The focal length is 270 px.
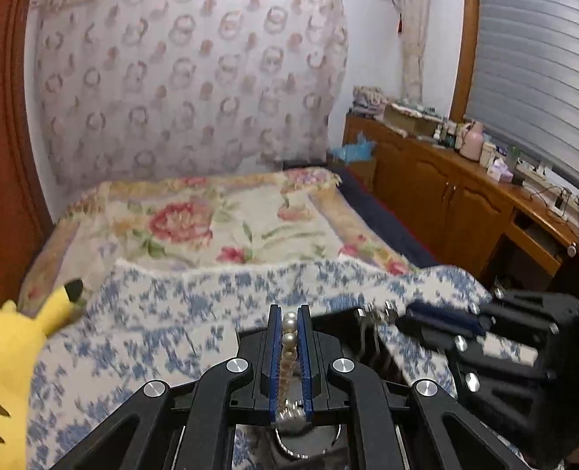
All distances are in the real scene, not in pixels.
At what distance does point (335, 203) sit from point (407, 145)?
80.3cm

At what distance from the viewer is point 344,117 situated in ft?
6.840

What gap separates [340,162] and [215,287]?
140.3cm

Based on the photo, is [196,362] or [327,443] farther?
[196,362]

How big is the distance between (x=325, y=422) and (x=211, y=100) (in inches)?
76.76

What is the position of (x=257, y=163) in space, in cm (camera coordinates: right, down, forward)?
(-25.4, -56.7, 205.9)

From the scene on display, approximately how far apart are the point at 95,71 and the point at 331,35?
5.565ft

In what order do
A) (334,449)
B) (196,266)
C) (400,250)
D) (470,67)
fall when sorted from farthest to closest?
1. (470,67)
2. (400,250)
3. (196,266)
4. (334,449)

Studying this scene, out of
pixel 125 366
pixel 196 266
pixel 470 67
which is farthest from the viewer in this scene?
pixel 470 67

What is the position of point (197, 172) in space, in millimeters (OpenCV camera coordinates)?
(-693, -477, 1909)

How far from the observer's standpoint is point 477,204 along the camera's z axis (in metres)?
1.133

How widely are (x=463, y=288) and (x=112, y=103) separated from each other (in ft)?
6.678

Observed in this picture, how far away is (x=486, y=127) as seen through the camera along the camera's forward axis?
1356mm

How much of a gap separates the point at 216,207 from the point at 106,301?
637 mm

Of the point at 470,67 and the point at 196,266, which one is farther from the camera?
the point at 470,67

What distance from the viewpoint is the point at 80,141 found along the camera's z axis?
1384 millimetres

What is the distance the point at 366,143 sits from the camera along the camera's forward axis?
5.937 feet

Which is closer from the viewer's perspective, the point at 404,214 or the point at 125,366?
the point at 125,366

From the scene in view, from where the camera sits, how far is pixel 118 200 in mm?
1001

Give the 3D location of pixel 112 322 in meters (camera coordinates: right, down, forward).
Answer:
(-0.369, 0.178, 0.449)

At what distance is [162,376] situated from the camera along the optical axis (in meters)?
0.229

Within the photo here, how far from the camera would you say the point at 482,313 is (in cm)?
13.6

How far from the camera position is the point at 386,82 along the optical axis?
1979 mm
